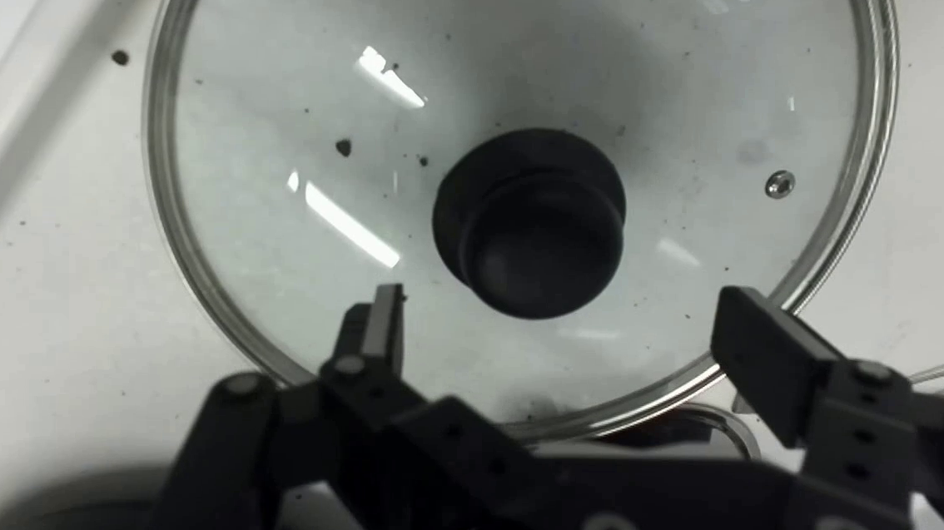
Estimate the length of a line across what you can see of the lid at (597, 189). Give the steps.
Real size ~ 25.6 cm
Opposite edges: (152, 189), (871, 189)
Size in pixels = 871 - 152 = 719 px
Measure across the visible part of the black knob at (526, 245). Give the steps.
Real size ~ 6.0 cm
Opposite edges: (521, 317), (535, 129)
Size in pixels = sqrt((535 - 521)**2 + (317 - 129)**2) = 189 px
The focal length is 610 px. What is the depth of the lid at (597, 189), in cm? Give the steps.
Distance from the camera = focal length * real size / size in pixels = 610 * 25.6 / 719 = 21.7 cm
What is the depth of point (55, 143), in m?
0.208
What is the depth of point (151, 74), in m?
0.195
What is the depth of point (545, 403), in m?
0.273
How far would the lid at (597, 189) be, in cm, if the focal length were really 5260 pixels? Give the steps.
Distance from the camera = focal length * real size / size in pixels = 5260 * 25.6 / 719 = 187.3 cm
